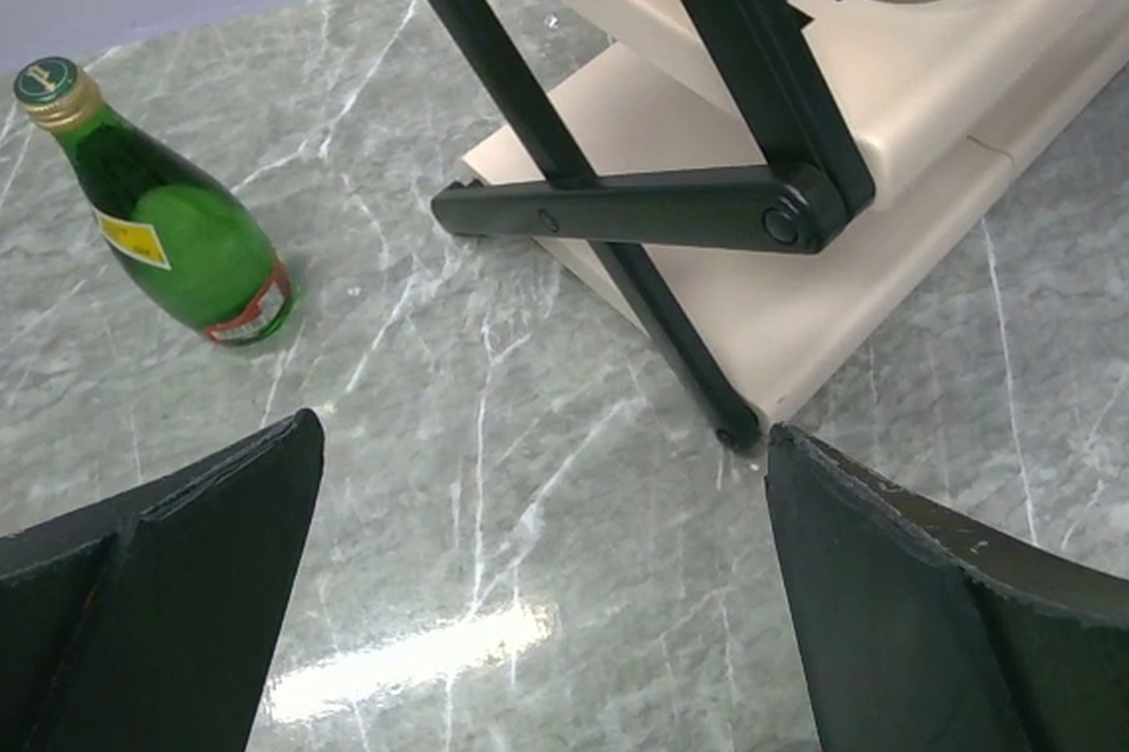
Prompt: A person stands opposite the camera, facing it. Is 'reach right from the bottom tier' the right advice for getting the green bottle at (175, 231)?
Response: Yes

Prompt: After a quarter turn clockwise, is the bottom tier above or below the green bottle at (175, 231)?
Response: Below

